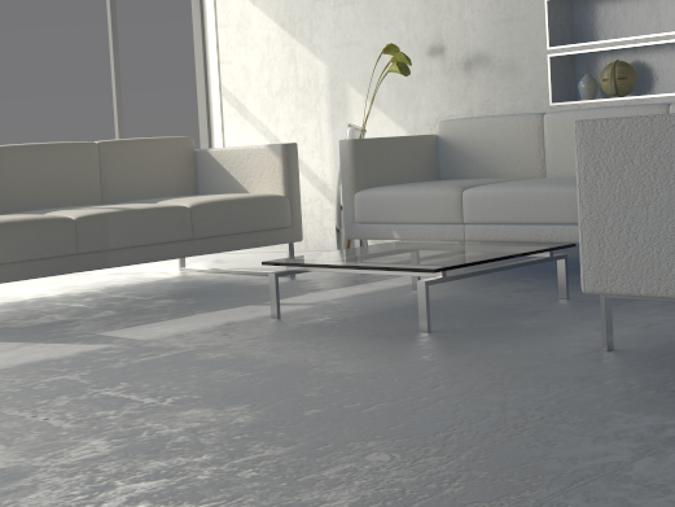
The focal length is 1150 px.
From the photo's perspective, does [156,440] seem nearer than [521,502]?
No

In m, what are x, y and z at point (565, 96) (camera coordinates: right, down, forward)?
(1.04, -0.72, 5.39)

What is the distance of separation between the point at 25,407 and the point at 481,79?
3.44 meters

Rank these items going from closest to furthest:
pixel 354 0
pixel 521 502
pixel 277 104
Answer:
pixel 521 502 → pixel 354 0 → pixel 277 104

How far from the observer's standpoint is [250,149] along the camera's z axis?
5.17 meters

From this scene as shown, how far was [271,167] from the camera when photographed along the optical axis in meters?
5.10

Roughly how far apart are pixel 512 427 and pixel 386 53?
11.7 ft

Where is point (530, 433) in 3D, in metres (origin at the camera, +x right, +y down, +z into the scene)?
(0.36, 0.34, 2.25)

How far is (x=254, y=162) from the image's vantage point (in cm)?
517

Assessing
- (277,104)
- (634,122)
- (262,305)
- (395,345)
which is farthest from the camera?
(277,104)

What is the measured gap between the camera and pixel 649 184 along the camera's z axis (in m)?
2.84

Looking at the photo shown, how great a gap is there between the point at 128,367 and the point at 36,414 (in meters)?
0.54

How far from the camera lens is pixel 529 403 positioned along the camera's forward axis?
8.19 feet

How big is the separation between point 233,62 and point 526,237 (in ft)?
9.07

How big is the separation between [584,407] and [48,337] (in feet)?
6.27

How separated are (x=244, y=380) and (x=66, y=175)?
2312mm

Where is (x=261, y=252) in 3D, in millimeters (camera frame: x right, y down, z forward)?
(-428, -8, 6404)

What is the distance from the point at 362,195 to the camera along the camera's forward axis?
16.5 ft

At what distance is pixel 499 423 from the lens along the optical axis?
7.68 ft

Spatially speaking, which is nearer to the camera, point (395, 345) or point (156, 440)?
point (156, 440)

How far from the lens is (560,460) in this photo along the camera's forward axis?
2060 millimetres

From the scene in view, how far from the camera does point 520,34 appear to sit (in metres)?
5.38
